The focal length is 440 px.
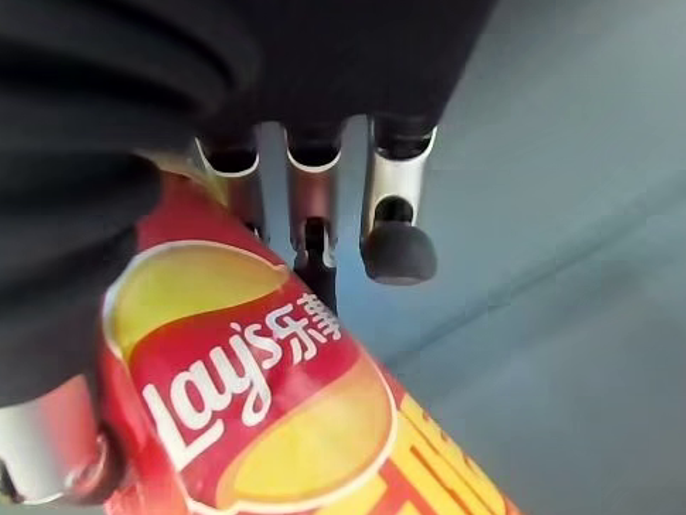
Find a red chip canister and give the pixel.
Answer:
[300,454]

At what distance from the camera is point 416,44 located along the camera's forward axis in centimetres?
7.4

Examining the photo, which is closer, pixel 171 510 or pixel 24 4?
pixel 24 4

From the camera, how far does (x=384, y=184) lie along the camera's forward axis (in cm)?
13.0

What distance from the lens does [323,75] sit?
0.075 metres

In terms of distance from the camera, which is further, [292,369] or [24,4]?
[292,369]

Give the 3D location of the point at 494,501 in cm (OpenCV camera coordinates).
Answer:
(2.9, 4.7, 8.5)

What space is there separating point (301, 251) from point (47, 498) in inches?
3.72

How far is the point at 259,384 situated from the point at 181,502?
24mm

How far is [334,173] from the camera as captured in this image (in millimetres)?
135

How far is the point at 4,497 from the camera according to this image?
69 mm

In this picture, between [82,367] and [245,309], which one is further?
[245,309]

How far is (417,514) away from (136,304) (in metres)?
0.065

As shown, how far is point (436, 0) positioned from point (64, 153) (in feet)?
0.170

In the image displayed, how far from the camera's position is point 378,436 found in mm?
80

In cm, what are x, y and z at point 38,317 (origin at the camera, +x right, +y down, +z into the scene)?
(-3.8, 0.7, 5.3)

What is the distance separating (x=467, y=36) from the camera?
75 millimetres

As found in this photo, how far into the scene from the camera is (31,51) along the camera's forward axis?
0.142 ft
